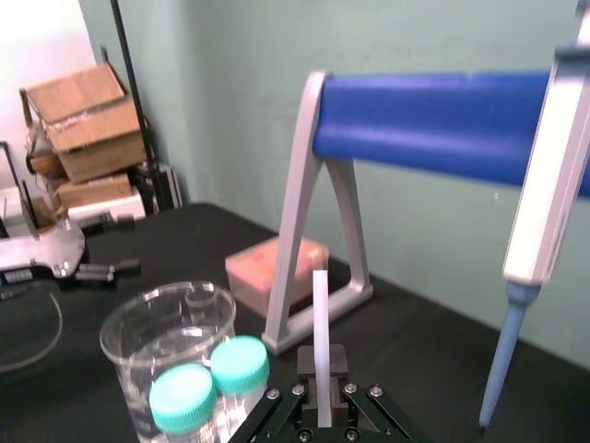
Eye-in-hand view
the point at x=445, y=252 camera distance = 0.729 m
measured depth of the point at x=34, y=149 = 1.827 m
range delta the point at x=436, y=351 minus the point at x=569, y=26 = -0.103 m
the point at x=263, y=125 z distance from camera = 1.080 m
